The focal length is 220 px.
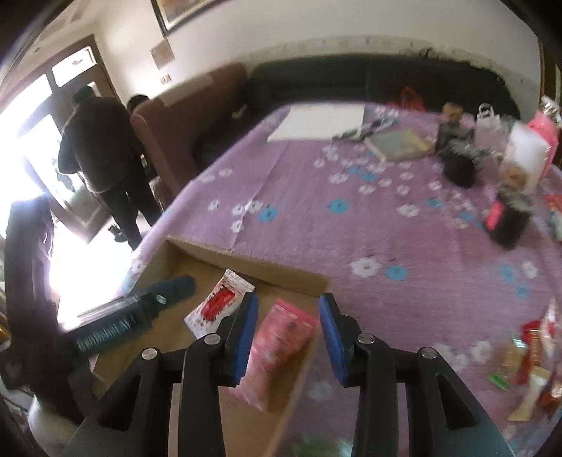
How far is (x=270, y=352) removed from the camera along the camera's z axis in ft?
0.485

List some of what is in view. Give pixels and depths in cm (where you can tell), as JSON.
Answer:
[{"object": "box", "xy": [253, 267], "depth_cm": 18.9}, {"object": "pink packet", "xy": [281, 343], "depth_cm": 15.1}, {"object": "person", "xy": [105, 158]}, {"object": "book", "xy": [397, 143], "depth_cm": 30.6}, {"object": "dark sofa", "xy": [351, 81], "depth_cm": 97.9}]

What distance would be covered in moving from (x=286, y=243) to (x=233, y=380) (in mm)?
180

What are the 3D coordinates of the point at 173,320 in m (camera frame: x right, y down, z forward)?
(-0.120, 0.084, 0.197)

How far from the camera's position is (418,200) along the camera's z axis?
228 millimetres

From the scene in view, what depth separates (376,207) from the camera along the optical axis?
0.776ft

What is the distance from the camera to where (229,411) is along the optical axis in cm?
13.3

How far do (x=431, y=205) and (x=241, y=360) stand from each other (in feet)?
0.848

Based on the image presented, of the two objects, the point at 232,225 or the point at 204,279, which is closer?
the point at 204,279

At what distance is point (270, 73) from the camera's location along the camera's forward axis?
1135mm

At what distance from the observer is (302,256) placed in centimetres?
21.8

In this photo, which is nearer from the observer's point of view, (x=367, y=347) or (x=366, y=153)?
(x=367, y=347)

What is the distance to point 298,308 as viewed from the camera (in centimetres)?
17.7

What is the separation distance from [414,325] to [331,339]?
0.107 m

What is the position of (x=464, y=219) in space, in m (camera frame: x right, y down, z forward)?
(0.211, -0.026, 0.192)

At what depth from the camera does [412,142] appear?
29.9cm

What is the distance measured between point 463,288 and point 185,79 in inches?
96.10

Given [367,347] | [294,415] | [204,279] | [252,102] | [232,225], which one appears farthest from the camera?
[252,102]
